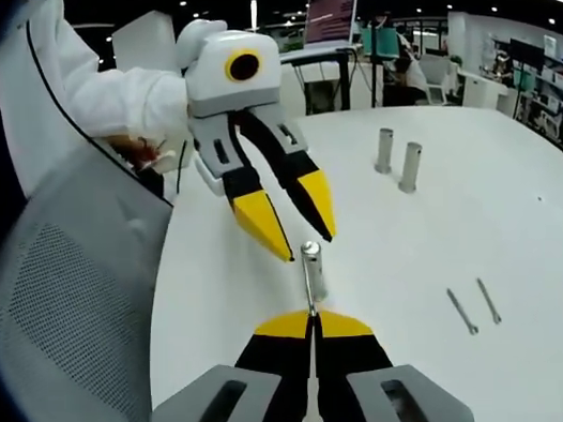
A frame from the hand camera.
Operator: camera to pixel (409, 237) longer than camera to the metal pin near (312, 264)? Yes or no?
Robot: yes
